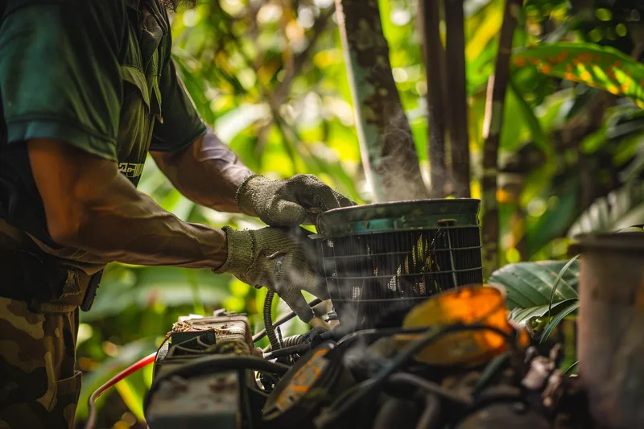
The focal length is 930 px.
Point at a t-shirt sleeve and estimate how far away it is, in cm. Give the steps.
Location: (175, 114)
Opposite edges: (168, 53), (177, 151)
Apparent span = √((177 − 168)² + (151 − 53)²) = 98 px
True span ≈ 20.4 cm
Depth = focal length × true span / apparent span = 930 × 20.4 / 98 = 193.6 cm
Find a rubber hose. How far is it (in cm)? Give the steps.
Location: (270, 321)
Opposite edges: (267, 291), (274, 349)
Apparent span = √((274 − 267)² + (349 − 291)²) = 58 px
True span ≈ 9.9 cm
Depth = focal length × true span / apparent span = 930 × 9.9 / 58 = 158.7 cm
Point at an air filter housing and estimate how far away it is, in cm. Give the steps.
Location: (398, 256)
Opposite edges: (327, 278), (478, 228)
Apparent span = √((478 − 327)² + (278 − 228)²) = 159 px
True span ≈ 24.2 cm
Depth = focal length × true span / apparent span = 930 × 24.2 / 159 = 141.5 cm
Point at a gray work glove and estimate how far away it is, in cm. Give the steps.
Location: (288, 200)
Opposite edges: (236, 198), (355, 203)
Apparent span = √((355 − 236)² + (203 − 198)²) = 119 px
True span ≈ 21.5 cm
Depth = focal length × true span / apparent span = 930 × 21.5 / 119 = 168.0 cm
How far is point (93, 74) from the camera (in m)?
1.389
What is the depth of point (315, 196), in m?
1.650
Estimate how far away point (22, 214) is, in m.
1.483
